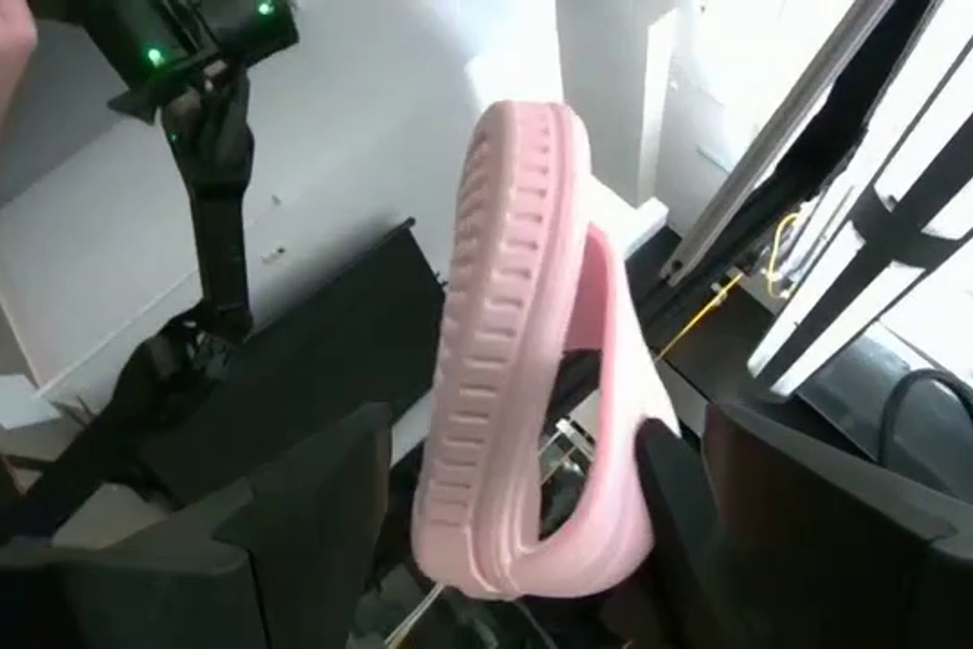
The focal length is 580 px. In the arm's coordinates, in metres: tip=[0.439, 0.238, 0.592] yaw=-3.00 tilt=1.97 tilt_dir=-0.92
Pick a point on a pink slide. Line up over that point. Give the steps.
Pink slide: at (537, 305)
Spot straight below the gripper: (518, 457)
Gap right in the image ≈ -0.018 m (measured parallel to the ground, though from here the point appears right of the landing spot)
Gap up in the image ≈ -0.011 m (measured parallel to the ground, though from here the point appears above the landing spot)
Image right, in the arm's axes = (cos(yaw), sin(yaw)) = (cos(-3.00), sin(-3.00)) = (-0.990, -0.141)
Image up, in the arm's axes = (-sin(yaw), cos(yaw)) = (0.141, -0.990)
Move = gap right × image right + gap up × image up = -0.018 × (-0.990, -0.141) + (-0.011) × (0.141, -0.990) = (0.016, 0.013) m
Goal = tip + move = (0.439, 0.238) + (0.016, 0.013) = (0.455, 0.251) m
Distance to move = √(0.016² + 0.013²) = 0.021 m
Lined up before moving (within 0.02 m)? 0.021 ≥ 0.02, so no
